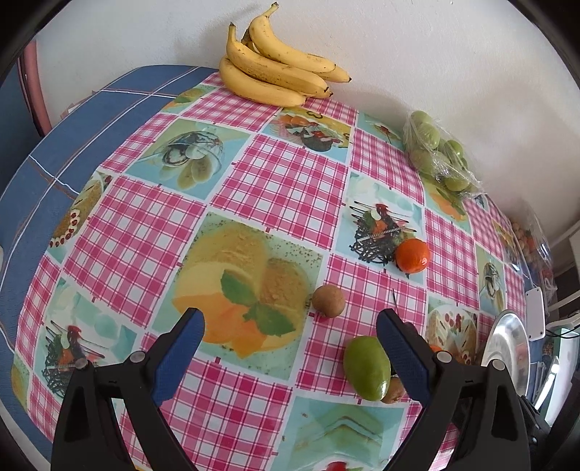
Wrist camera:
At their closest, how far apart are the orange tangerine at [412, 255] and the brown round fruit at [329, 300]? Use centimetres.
Approx. 8.1 centimetres.
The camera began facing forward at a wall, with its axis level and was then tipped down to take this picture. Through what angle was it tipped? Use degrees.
Approx. 59°.
